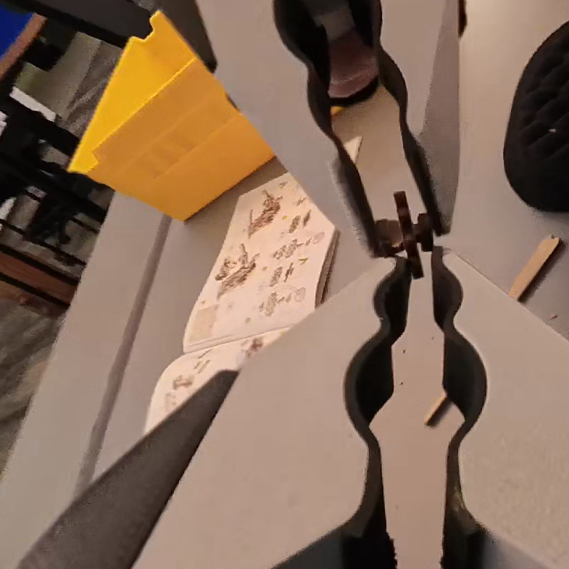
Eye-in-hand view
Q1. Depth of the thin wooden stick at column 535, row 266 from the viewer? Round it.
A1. Approx. 25 centimeters.

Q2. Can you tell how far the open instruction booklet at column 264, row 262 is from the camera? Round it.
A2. Approx. 44 centimeters.

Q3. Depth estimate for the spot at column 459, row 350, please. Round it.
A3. Approx. 10 centimeters.

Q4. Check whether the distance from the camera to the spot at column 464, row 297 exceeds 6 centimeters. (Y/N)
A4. Y.

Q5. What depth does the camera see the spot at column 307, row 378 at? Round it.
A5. Approx. 9 centimeters.

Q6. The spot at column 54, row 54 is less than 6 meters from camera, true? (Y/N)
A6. Y.

